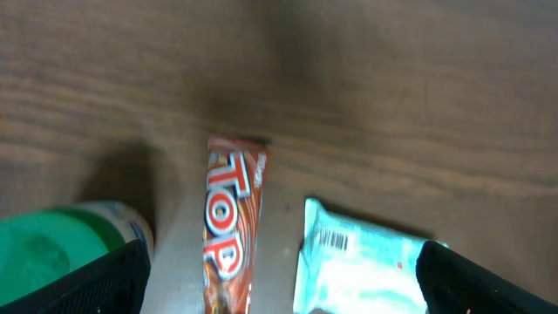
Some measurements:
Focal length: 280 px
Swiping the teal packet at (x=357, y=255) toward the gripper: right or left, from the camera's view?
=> left
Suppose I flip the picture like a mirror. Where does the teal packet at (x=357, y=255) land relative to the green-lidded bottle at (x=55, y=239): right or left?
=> left
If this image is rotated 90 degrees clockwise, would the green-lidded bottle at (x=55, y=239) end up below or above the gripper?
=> above
